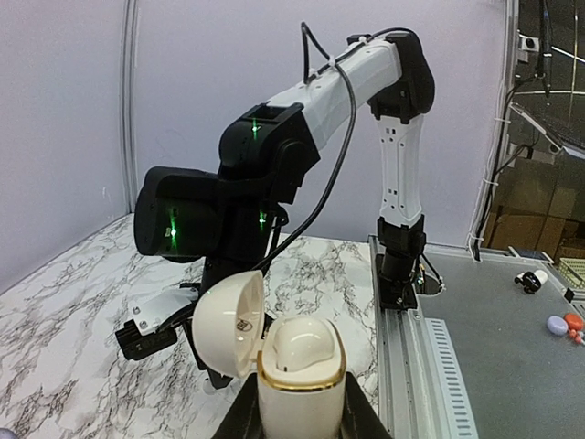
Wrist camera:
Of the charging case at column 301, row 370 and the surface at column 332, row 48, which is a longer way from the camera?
the surface at column 332, row 48

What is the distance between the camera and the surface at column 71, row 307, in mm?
~429 mm

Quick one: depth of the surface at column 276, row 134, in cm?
~24.4 cm

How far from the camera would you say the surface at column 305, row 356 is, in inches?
~2.7 in

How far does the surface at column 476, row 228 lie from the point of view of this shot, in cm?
~72.7 cm

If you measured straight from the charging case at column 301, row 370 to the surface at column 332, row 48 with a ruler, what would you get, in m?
~0.744 m

